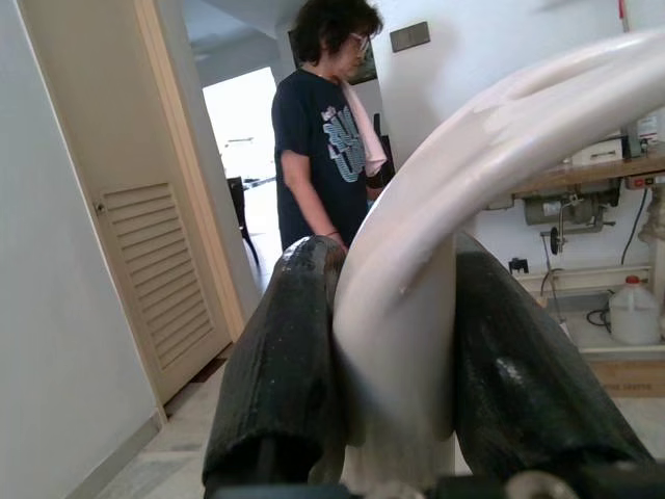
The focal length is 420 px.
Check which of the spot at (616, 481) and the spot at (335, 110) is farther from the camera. spot at (335, 110)
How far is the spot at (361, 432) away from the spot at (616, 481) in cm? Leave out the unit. 4.5
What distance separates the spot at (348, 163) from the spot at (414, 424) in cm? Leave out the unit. 129.4
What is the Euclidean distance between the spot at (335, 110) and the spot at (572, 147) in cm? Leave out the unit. 128.5
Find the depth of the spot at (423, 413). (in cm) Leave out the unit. 6.7
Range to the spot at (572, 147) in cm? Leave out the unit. 7.9
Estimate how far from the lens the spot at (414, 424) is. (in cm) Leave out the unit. 6.8
